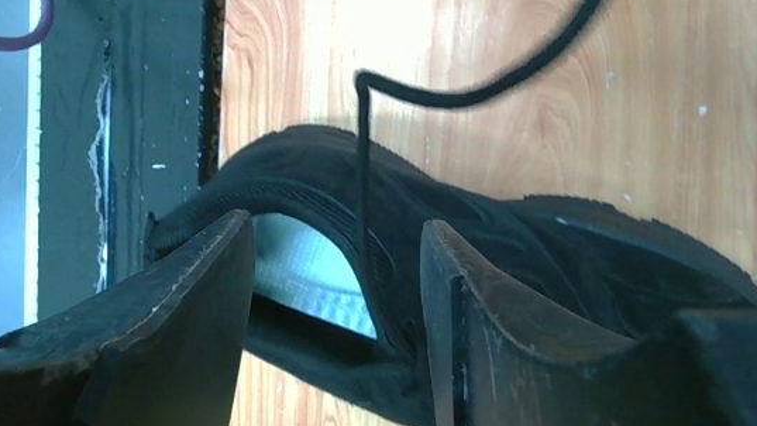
1. distance left right from fingers to the black shoe seen at (x=612, y=264)?
Maybe 3.9 inches right.
2. What's the approach-axis offset to the black shoe seen at (x=612, y=264) from the fingertips?
1.1 inches from the fingertips.
